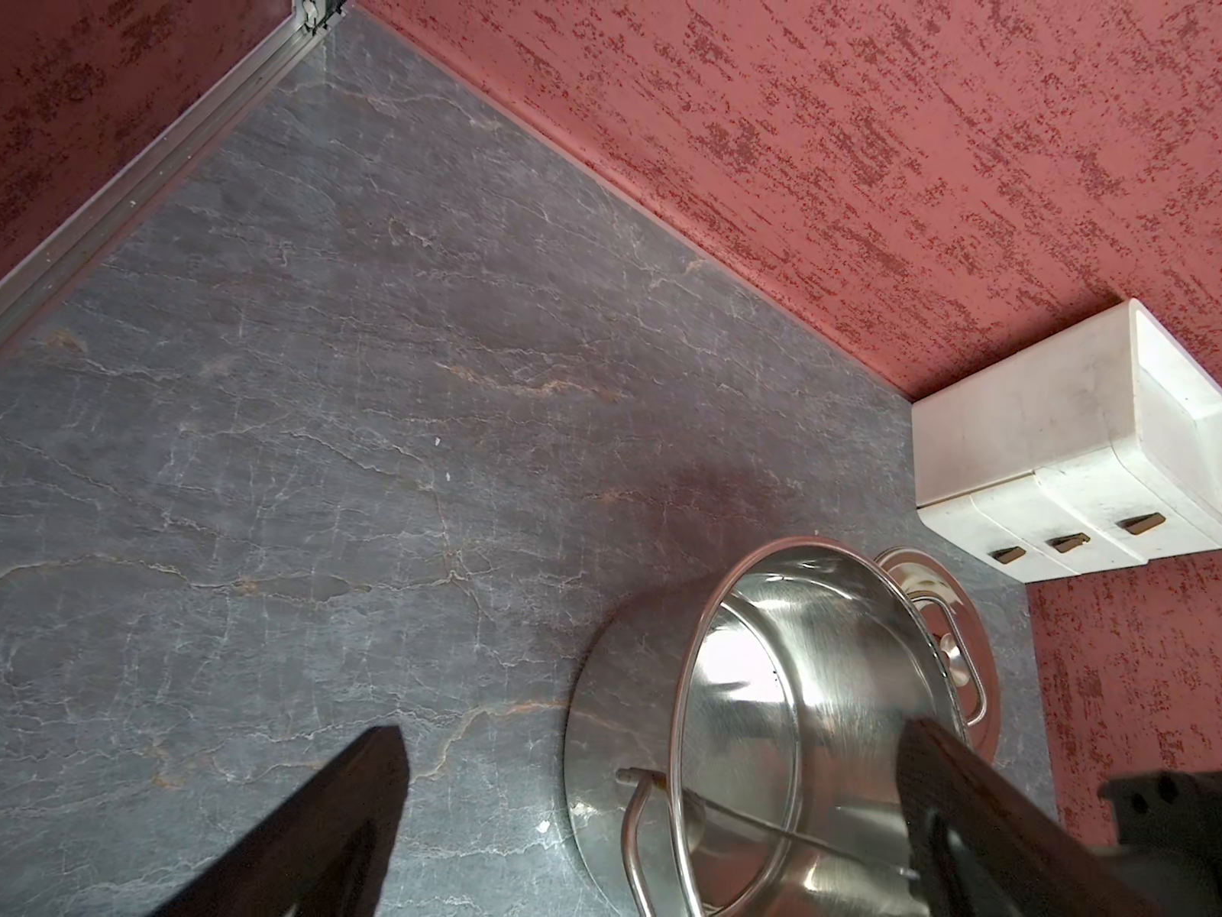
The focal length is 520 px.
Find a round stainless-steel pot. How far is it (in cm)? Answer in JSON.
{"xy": [757, 679], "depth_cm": 49.7}
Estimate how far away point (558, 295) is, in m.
0.526
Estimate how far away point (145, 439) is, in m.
0.324
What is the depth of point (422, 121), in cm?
50.9
